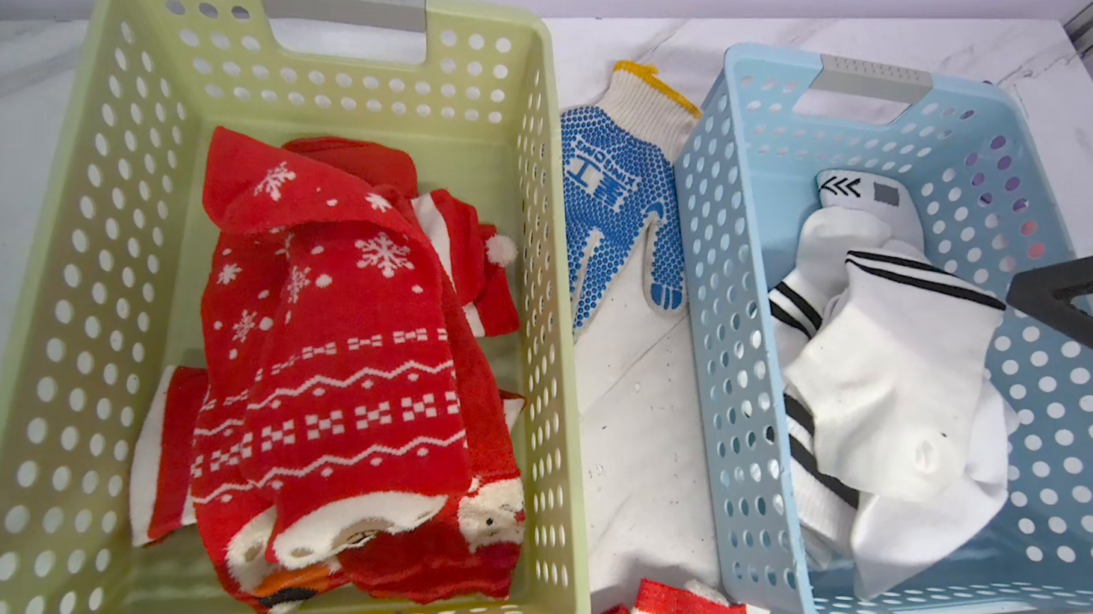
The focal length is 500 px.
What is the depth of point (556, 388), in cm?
22.4
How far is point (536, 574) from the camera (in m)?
0.246
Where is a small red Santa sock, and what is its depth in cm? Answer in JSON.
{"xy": [163, 509], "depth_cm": 22.0}
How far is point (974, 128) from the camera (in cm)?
33.6
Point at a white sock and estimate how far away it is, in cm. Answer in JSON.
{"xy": [860, 191], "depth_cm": 36.2}
